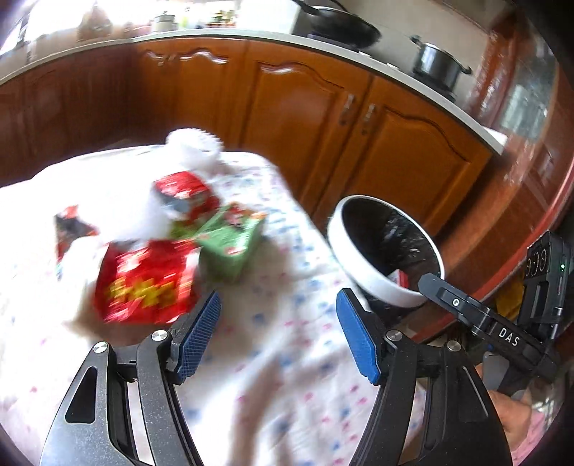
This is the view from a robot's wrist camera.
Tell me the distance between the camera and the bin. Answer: 9.3 inches
